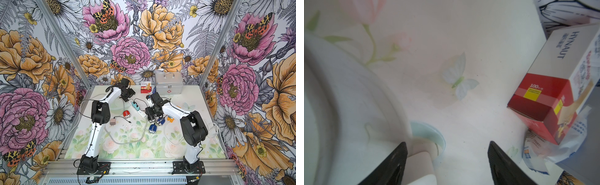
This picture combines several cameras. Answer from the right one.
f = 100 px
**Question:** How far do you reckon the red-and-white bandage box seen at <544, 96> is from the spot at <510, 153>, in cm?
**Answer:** Roughly 13.0 centimetres

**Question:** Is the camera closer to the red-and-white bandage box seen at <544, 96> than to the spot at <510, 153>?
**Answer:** Yes

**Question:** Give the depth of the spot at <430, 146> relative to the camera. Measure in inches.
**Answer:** Roughly 4.5 inches

